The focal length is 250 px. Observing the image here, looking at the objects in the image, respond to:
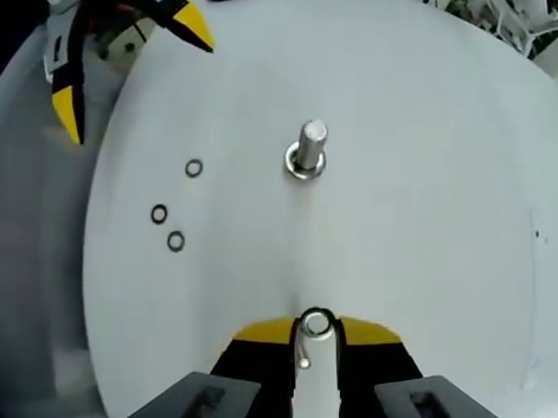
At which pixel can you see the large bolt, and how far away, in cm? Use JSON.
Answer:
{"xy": [309, 146], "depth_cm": 17.7}

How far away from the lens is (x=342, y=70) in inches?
10.26

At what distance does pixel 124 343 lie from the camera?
0.625 feet

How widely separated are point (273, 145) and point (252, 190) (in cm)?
4.9

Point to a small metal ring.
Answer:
(316, 326)

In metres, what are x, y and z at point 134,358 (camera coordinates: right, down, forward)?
(-0.149, 0.146, 0.188)

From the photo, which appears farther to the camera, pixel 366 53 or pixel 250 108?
pixel 366 53

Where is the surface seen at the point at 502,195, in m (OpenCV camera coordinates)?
(0.290, -0.018, 0.232)

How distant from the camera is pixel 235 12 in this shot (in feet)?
0.940

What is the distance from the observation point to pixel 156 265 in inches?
8.24

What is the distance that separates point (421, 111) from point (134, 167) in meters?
0.330

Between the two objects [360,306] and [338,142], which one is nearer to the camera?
[360,306]

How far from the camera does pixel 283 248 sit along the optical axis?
215mm

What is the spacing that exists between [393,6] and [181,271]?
51.8 cm

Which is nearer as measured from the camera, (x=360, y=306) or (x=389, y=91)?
(x=360, y=306)

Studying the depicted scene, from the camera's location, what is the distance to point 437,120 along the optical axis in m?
0.251

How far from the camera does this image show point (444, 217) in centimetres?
22.4

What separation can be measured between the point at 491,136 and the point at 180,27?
39.4 centimetres

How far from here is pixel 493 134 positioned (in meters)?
0.253
